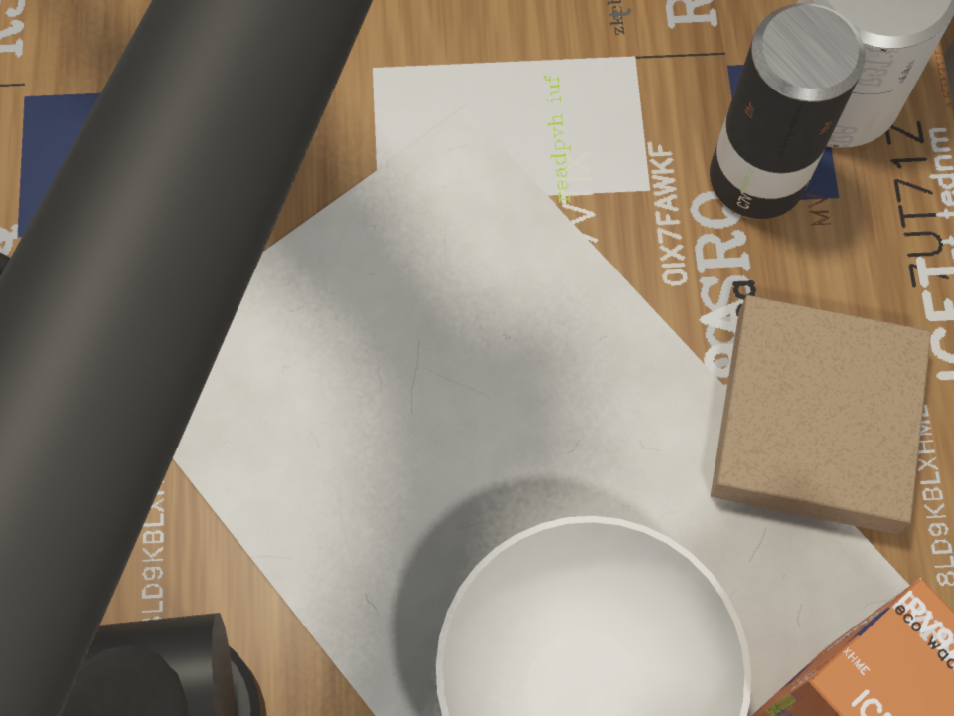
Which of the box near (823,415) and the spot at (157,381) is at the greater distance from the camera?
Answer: I'd go with the box near (823,415).
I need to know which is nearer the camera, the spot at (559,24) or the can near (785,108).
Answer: The can near (785,108) is the nearer one.
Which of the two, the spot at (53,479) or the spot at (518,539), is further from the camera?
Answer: That's the spot at (518,539).
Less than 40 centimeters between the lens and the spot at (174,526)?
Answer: no
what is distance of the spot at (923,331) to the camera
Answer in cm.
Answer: Roughly 77.1 centimeters.
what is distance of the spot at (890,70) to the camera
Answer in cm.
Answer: Somewhere near 75.7 centimeters.
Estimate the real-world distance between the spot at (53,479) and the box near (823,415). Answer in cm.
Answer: Roughly 52.5 centimeters in a straight line.
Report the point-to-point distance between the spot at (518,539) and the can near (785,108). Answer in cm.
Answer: Just about 23.7 centimeters.
